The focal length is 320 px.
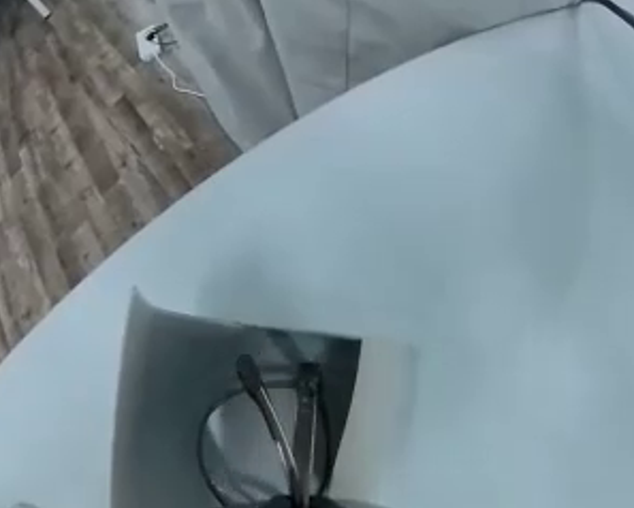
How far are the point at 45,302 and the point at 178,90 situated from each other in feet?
3.172

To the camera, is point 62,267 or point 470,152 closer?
point 470,152

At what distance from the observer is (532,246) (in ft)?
0.444

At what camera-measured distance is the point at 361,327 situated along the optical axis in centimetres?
13.0

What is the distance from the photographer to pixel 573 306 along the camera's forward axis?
126 millimetres

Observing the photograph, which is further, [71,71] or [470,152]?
[71,71]

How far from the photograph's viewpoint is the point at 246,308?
13.5 cm

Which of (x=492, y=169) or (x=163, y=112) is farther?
(x=163, y=112)

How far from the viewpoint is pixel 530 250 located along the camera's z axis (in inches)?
5.31

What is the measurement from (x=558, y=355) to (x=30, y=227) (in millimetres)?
1629

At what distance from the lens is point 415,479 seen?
0.107m

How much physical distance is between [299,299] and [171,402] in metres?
0.076

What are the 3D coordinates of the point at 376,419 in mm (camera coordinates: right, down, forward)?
(25, 65, 116)

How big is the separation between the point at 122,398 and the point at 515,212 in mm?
205

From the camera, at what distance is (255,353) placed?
13.2 cm

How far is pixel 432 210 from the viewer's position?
0.143m

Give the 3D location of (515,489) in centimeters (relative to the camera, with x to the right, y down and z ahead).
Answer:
(8.9, 9.5, 10.2)

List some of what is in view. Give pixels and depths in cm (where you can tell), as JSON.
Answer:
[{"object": "white desk", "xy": [573, 261], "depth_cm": 13.2}, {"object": "open grey glasses case", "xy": [171, 413]}]
